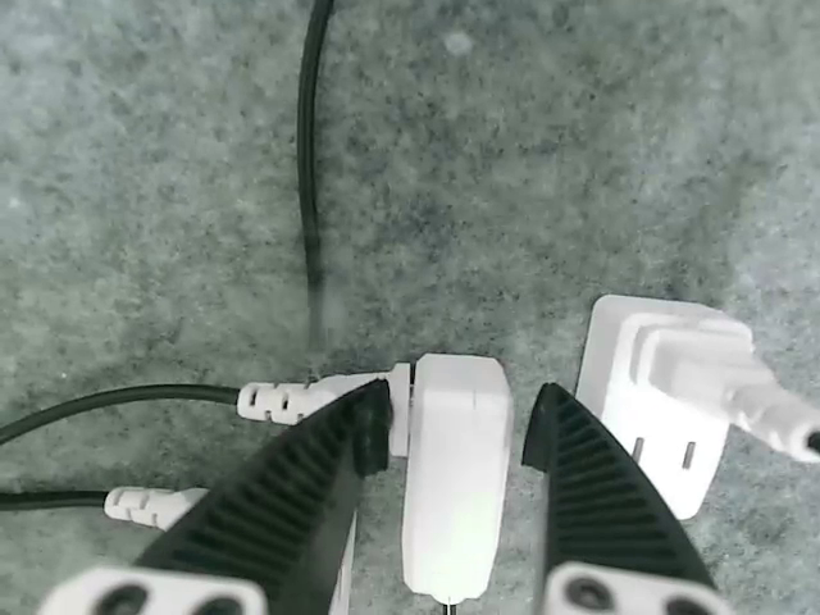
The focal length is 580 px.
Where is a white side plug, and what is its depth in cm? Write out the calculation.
Location: (463, 400)
Opposite edges: (407, 476), (504, 483)
Apparent span = sqrt((504 - 407)^2 + (483 - 476)^2) = 97 px
Physical span: about 2.1 cm
Depth = focal length * physical span / apparent span = 580 * 2.1 / 97 = 12.6 cm
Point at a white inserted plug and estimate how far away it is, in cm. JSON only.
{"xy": [673, 372], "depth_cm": 11.1}
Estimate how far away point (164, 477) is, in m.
0.146
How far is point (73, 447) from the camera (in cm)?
14.2
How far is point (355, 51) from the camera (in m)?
0.116
